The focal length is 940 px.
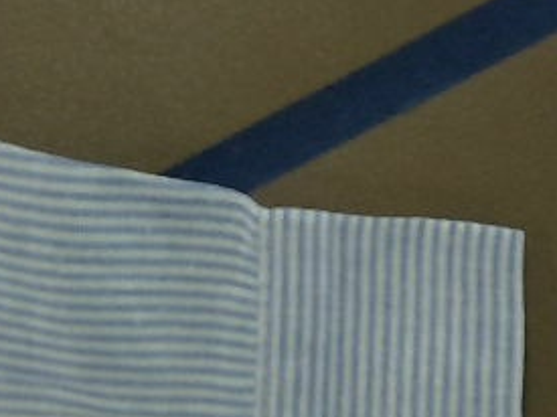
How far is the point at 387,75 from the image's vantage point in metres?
0.161

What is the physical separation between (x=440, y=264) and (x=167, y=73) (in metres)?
0.057

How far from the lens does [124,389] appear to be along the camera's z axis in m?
0.161

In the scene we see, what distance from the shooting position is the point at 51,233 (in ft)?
0.531

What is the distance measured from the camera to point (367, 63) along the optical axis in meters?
0.161

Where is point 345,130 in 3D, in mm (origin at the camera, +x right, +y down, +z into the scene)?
(12, -13, 162)

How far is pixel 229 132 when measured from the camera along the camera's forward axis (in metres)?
0.162

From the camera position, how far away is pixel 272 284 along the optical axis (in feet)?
0.523

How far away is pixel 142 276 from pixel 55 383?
0.024 meters

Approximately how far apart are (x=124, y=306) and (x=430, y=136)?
0.060 metres

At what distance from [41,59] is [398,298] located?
74 millimetres

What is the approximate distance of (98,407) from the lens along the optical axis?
0.529ft

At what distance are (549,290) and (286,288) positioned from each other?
4.5cm

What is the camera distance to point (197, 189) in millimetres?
160

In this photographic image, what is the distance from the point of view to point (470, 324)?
158 mm

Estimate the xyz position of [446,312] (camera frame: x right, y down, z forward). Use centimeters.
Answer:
(2.8, 1.8, 15.8)

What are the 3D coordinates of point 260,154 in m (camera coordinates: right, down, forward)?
(-0.003, -0.009, 0.162)
